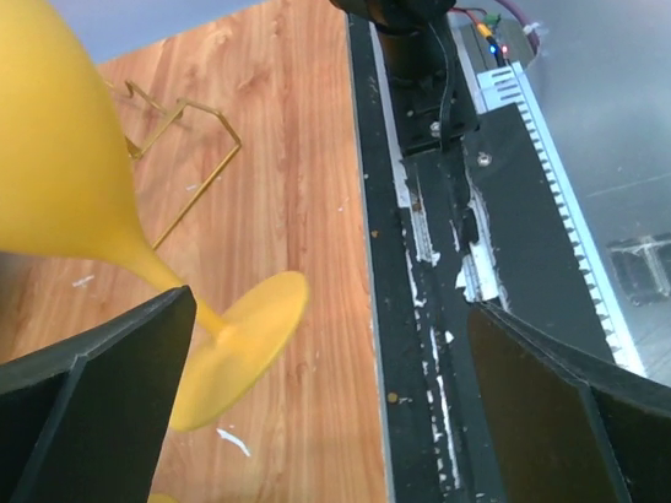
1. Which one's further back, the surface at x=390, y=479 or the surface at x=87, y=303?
That would be the surface at x=87, y=303.
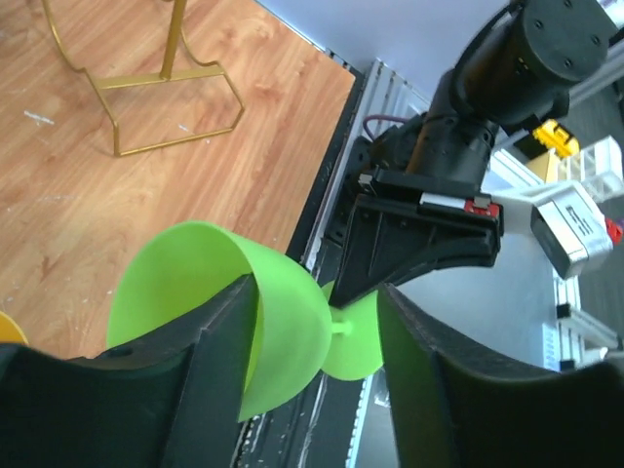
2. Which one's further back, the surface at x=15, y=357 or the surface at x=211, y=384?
That would be the surface at x=211, y=384.
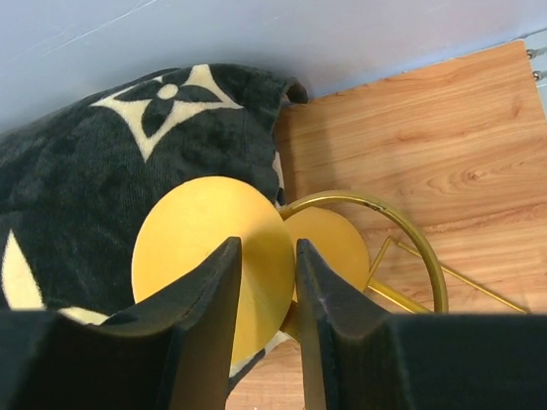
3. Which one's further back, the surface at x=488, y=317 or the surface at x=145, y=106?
That would be the surface at x=145, y=106.
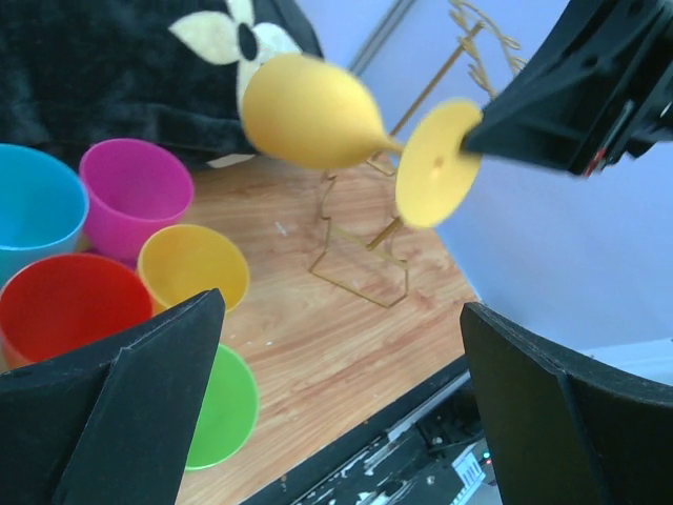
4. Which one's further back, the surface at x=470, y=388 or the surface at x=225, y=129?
That would be the surface at x=470, y=388.
